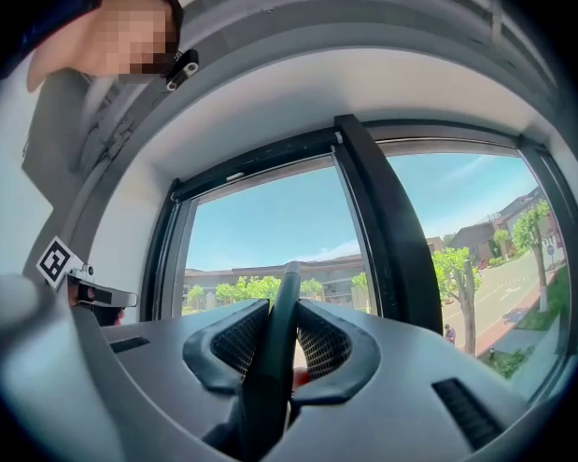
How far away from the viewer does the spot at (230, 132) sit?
roughly 0.488 meters
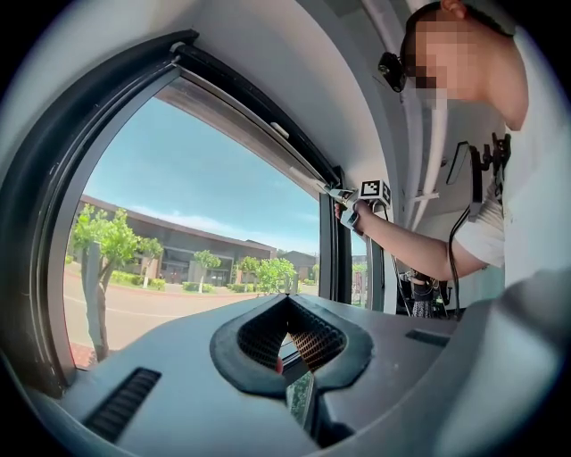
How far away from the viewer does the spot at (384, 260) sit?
roughly 2.421 meters
